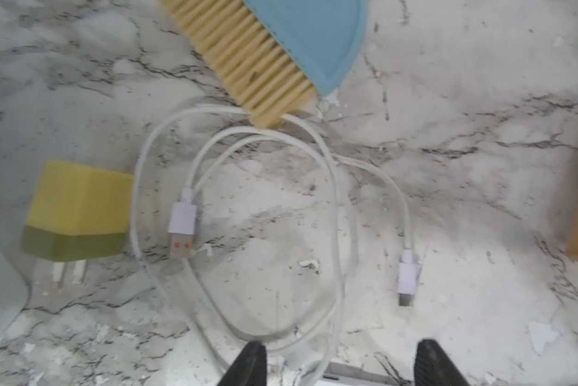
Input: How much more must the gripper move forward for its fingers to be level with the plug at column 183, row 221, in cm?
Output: about 8.2 cm
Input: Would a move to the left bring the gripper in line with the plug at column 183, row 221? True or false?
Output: true
